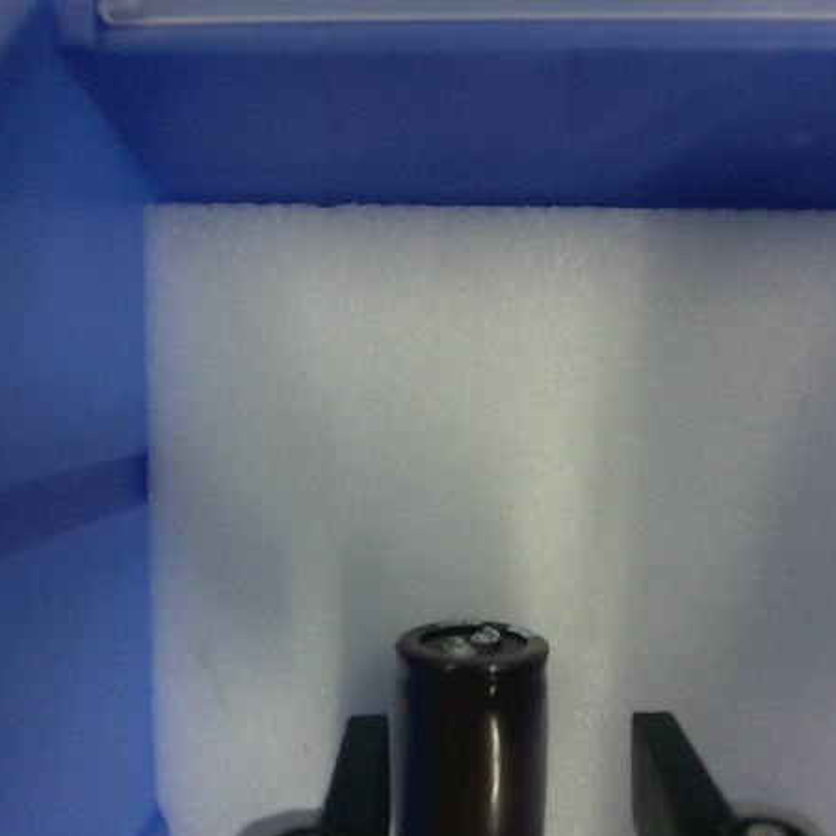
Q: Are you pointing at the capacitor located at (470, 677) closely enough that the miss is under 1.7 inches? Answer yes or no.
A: Yes.
